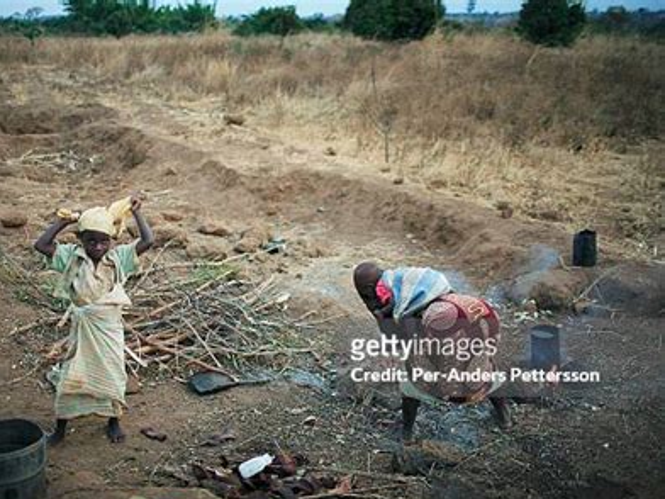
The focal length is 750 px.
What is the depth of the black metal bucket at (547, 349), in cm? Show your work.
Opposite edges: (545, 324), (545, 370)
Actual size ≈ 30.2 cm
Apparent size = 370 - 324 = 46 px
Distance = focal length · actual size / apparent size = 750 · 30.2 / 46 = 492.4 cm
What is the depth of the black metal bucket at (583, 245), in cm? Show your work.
Opposite edges: (584, 229), (584, 267)
Actual size ≈ 31.6 cm
Apparent size = 267 - 229 = 38 px
Distance = focal length · actual size / apparent size = 750 · 31.6 / 38 = 623.7 cm
